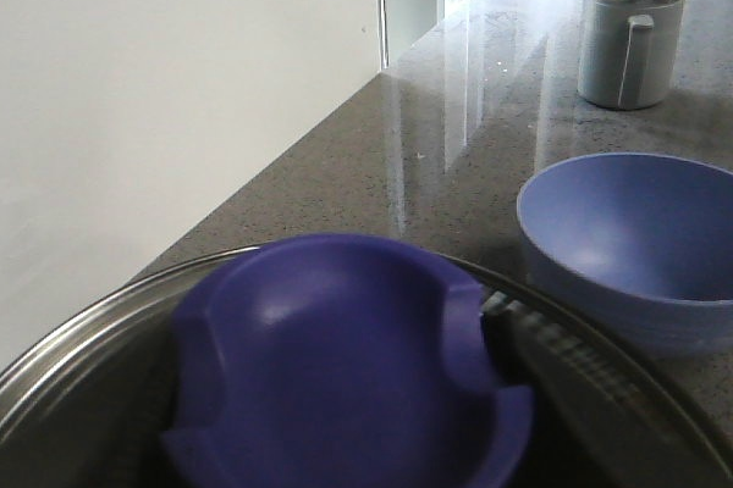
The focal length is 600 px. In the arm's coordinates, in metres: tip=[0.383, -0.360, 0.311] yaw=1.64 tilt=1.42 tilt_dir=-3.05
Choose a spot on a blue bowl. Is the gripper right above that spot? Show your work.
Blue bowl: pixel (337, 376)
Where the gripper would land: (340, 352)
Error right in the picture: about 0.000 m
Error up in the picture: about -0.006 m
Picture right, in the arm's axes = (cos(yaw), sin(yaw)) = (cos(1.64), sin(1.64)) = (-0.069, 0.998)
Picture up, in the arm's axes = (-sin(yaw), cos(yaw)) = (-0.998, -0.069)
Move = error right * picture right + error up * picture up = 0.000 * (-0.069, 0.998) + (-0.006) * (-0.998, -0.069) = (0.006, 0.000) m
Target = tip + move = (0.383, -0.360) + (0.006, 0.000) = (0.389, -0.360) m
Distance to move = sqrt(0.006^2 + 0.000^2) = 0.006 m
Lined up (within 0.02 m)? 0.006 < 0.02, so yes
